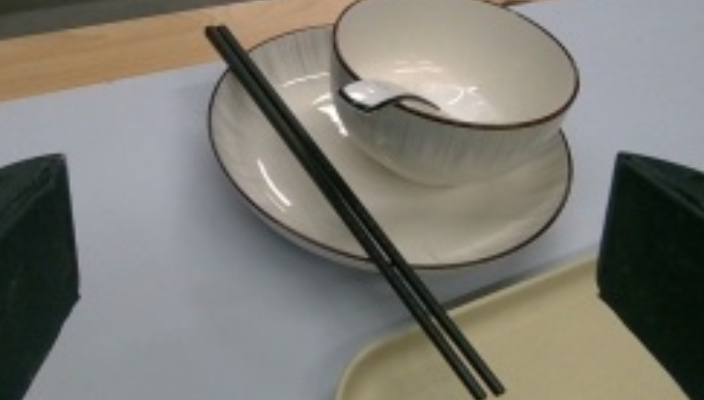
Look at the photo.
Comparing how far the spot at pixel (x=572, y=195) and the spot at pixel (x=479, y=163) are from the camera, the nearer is the spot at pixel (x=479, y=163).
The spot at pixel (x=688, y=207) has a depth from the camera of 0.084 m.
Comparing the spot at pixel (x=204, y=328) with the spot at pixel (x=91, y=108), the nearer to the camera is the spot at pixel (x=204, y=328).
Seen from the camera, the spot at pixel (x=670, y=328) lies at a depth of 0.088 m.
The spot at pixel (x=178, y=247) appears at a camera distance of 0.283 m.
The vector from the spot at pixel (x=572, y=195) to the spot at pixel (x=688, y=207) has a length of 0.277 m.
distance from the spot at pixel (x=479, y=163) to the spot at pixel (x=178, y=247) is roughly 0.138 m
